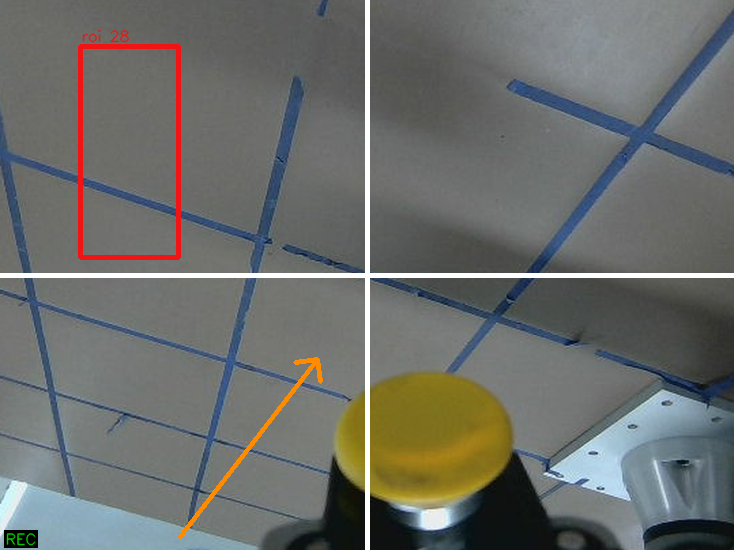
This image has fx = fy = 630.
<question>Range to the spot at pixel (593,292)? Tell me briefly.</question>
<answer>Estimated at 0.570 metres.</answer>
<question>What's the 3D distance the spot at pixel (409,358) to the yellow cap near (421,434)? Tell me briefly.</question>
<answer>Roughly 0.561 metres in a straight line.</answer>
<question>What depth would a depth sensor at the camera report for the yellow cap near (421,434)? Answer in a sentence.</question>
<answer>It's about 0.146 metres away.</answer>
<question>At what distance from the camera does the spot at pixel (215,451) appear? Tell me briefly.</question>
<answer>About 1.002 metres.</answer>
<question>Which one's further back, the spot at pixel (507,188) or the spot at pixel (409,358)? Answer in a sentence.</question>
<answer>The spot at pixel (409,358) is further away.</answer>
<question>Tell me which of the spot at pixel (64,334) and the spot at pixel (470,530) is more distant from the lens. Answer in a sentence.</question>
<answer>The spot at pixel (64,334) lies farther out.</answer>
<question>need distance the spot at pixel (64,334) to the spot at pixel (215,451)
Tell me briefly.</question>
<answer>Estimated: 0.321 metres.</answer>
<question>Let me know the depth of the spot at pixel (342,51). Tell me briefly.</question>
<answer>0.429 metres or so.</answer>
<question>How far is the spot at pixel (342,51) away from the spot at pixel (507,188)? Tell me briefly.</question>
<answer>About 0.168 metres.</answer>
